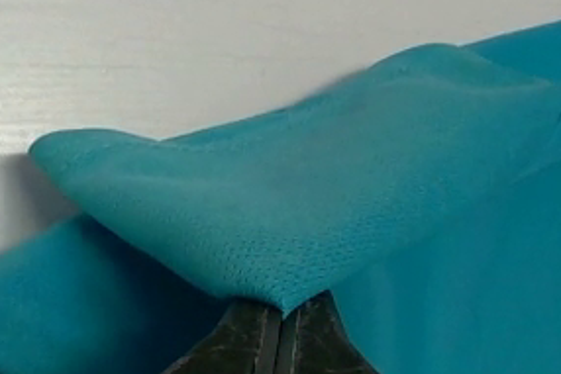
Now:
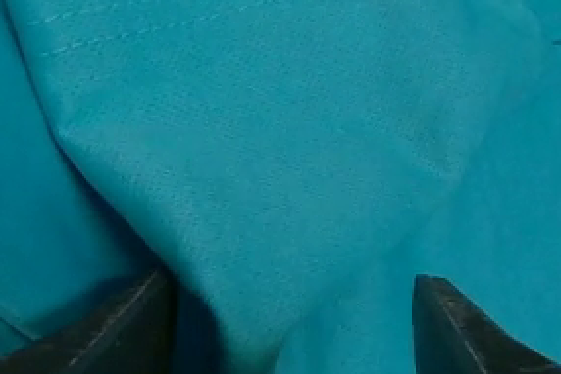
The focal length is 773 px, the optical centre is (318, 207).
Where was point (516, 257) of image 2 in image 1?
out of view
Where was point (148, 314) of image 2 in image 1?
on the gripper
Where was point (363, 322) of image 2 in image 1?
out of view
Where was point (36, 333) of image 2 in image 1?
on the gripper
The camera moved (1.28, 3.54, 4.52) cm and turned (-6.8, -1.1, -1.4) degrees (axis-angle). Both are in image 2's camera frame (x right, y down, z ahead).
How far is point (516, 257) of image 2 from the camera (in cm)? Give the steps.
In image 1: out of view, so can't triangulate
Depth by eye: about 25.3 cm
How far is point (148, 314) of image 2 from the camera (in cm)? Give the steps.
In image 1: it moves with the camera, so can't triangulate
Depth by eye: about 13.3 cm
